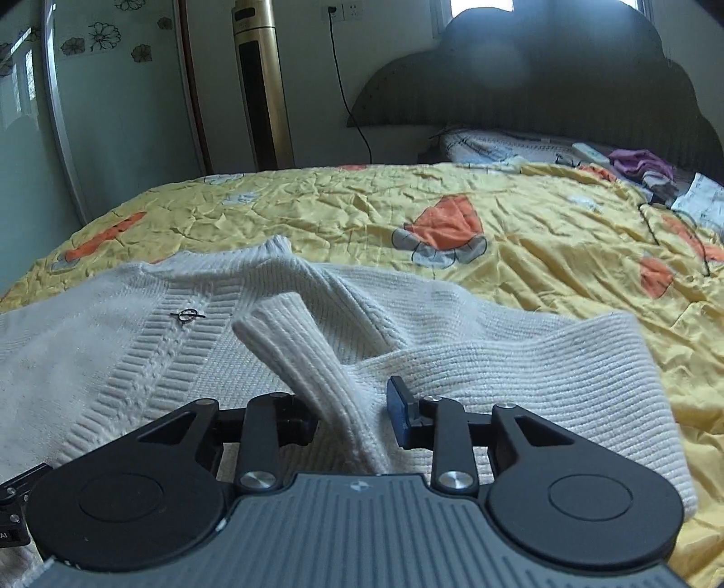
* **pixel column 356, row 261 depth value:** 33.1 centimetres.
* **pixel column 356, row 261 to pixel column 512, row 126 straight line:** 127.4 centimetres.
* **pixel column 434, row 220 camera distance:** 39.2 centimetres.
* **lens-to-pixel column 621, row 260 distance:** 27.2 centimetres.
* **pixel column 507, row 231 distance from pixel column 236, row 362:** 32.6 centimetres.
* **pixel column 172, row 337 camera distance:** 24.9 centimetres.
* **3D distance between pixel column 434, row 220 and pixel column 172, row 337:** 31.2 centimetres.
